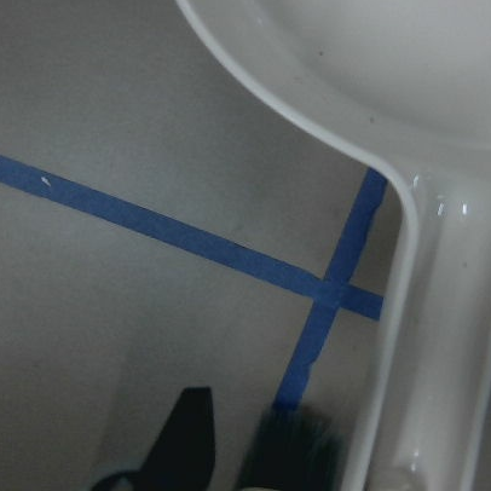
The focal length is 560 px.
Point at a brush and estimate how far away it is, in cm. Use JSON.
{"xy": [293, 455], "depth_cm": 22.3}
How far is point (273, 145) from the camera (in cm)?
20.8
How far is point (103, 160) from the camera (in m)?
0.211
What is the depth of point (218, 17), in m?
0.158
